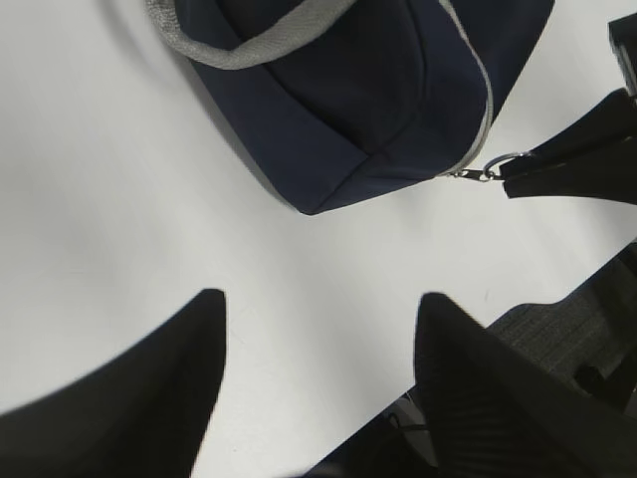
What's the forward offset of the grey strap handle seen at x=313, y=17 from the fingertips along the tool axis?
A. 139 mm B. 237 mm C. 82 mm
A. 139 mm
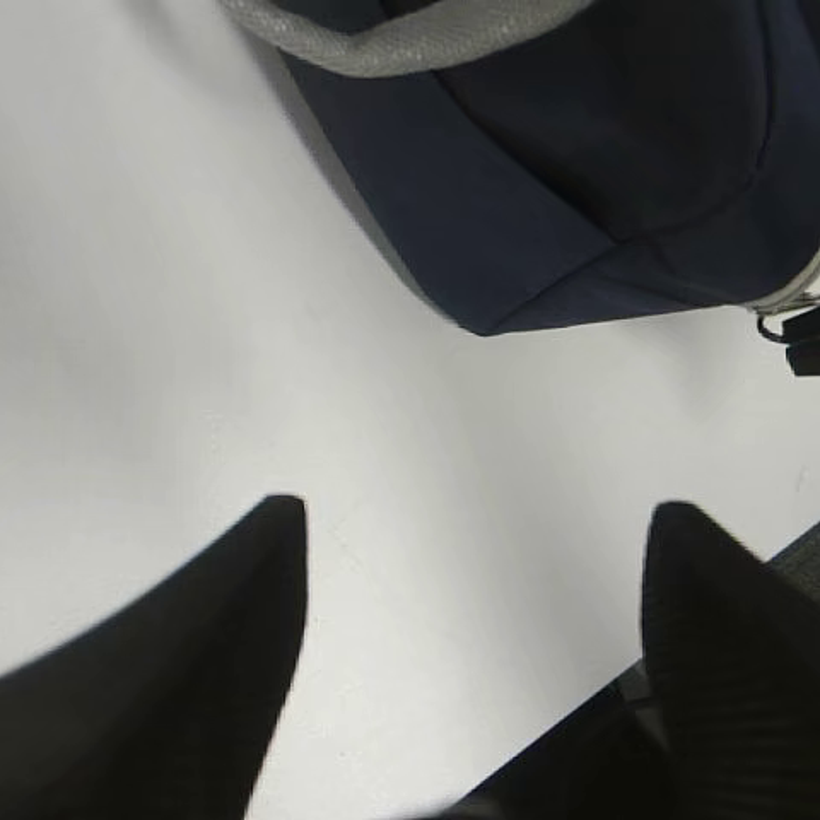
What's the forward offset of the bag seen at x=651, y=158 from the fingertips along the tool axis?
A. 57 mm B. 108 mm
B. 108 mm
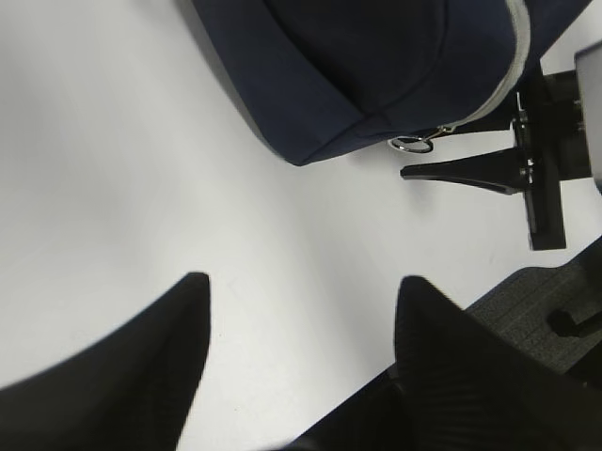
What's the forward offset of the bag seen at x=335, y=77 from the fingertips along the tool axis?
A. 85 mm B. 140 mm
B. 140 mm
